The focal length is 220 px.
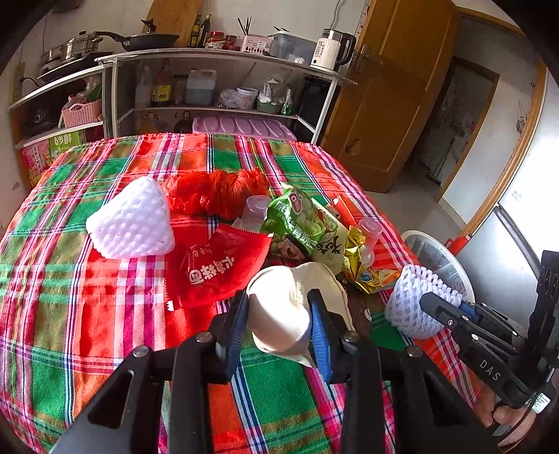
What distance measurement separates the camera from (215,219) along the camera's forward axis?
0.716ft

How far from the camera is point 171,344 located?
123mm

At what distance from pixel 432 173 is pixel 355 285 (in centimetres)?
363.4

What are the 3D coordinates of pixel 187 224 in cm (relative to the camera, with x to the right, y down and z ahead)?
(-8.9, -1.6, 20.2)

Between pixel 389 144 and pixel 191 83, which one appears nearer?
pixel 191 83

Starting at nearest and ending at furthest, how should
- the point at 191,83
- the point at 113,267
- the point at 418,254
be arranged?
the point at 113,267
the point at 418,254
the point at 191,83

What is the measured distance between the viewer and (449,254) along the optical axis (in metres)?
0.390

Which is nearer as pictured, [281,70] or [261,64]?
[281,70]

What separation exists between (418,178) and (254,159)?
297.5 centimetres

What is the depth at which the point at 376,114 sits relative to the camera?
105.4 cm

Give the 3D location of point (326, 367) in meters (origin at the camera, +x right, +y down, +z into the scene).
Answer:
(0.018, 0.047, 0.068)

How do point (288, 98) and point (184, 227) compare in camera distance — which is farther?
point (288, 98)

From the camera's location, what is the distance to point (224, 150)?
0.328 metres

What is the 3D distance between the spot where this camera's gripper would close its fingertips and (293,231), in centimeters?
5.7

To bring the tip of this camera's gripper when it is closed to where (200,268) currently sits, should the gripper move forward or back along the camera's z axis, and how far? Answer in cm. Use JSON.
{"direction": "forward", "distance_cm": 2.3}

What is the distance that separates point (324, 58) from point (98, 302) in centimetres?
107.5

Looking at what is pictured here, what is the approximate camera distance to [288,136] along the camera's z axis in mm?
1033

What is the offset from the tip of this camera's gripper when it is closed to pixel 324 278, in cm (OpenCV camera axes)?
(3.6, -0.6, 2.6)

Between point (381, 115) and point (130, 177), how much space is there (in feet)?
4.535

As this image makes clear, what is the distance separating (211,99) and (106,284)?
1.155 metres

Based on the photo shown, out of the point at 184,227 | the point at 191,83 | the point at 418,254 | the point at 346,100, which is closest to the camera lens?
the point at 184,227

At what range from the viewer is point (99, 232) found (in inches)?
4.25

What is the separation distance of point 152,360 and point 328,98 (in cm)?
110.5

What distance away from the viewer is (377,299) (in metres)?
0.196

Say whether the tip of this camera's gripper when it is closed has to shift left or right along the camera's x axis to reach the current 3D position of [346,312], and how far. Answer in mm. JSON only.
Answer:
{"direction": "right", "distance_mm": 52}

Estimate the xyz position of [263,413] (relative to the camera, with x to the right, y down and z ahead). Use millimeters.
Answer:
(-8, 113, 106)

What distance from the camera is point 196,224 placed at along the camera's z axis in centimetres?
20.6
